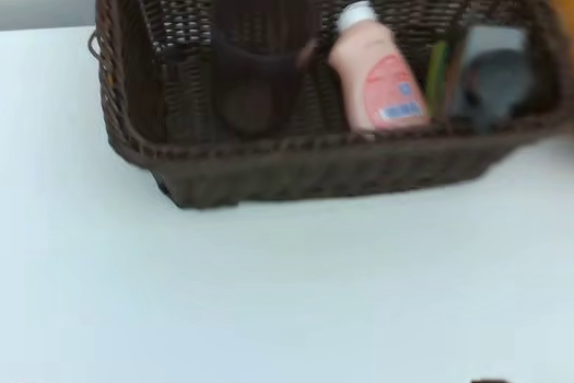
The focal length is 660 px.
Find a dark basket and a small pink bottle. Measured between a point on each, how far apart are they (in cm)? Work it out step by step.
Dark basket: pixel (153, 20), depth ≈ 50.9 cm
Small pink bottle: pixel (384, 100), depth ≈ 46.9 cm
Difference in the image plane ≈ 18.1 cm
Depth difference = 50.9 - 46.9 = 4.0 cm
Total distance = √(difference in the image plane² + depth difference²) = √(18.1² + 4.0²) = 18.5 cm
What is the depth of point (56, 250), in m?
0.47
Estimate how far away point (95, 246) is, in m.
0.47
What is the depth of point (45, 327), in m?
0.44
